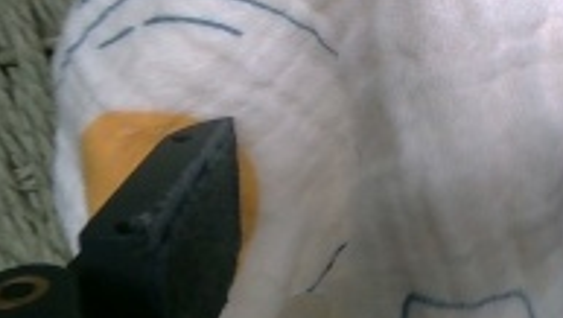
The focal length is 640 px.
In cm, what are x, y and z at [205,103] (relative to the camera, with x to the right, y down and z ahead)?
(-1.1, -0.8, 9.7)

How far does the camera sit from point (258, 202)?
0.332ft

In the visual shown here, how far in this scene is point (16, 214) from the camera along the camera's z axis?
0.150 meters

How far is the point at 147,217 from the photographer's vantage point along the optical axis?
7.2 centimetres

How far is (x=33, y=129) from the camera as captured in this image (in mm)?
147

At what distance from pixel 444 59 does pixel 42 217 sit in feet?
0.345

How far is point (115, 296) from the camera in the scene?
0.070 meters

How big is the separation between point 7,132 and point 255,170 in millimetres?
74

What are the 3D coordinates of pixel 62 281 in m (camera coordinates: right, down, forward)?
(-0.022, 0.012, 0.069)

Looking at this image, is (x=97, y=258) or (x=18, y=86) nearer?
(x=97, y=258)

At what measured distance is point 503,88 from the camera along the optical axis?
3.00 inches

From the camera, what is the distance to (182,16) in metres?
0.095

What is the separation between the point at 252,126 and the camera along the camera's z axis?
9.7 centimetres

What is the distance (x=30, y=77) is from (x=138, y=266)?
90 mm

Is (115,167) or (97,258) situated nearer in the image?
(97,258)

